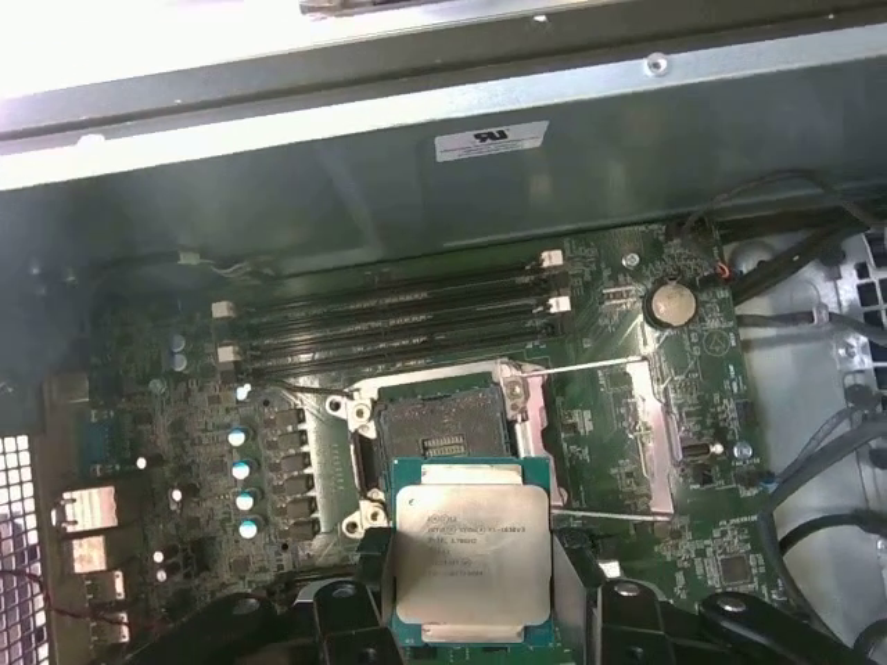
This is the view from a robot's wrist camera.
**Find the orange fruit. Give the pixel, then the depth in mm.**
no orange fruit in view

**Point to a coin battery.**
[668, 299]

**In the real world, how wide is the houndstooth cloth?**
not in this picture

